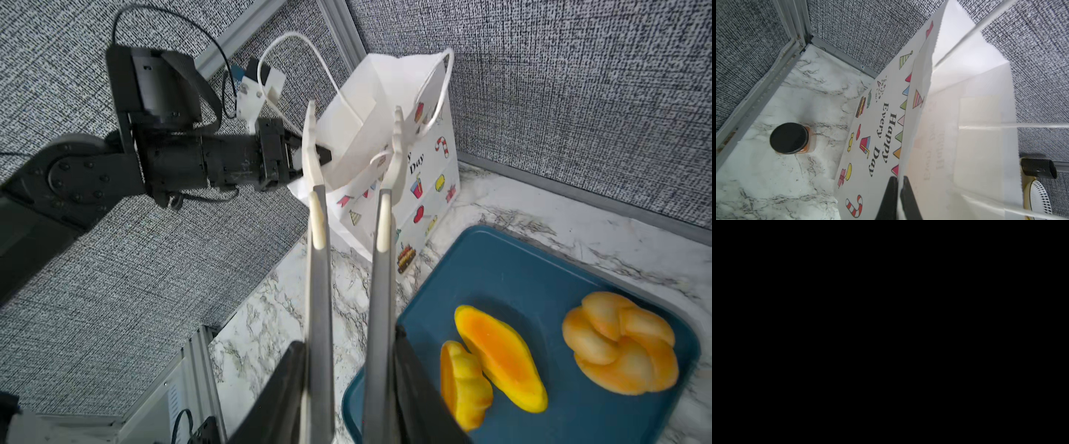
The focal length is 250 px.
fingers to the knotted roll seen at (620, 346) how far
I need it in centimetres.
35.9
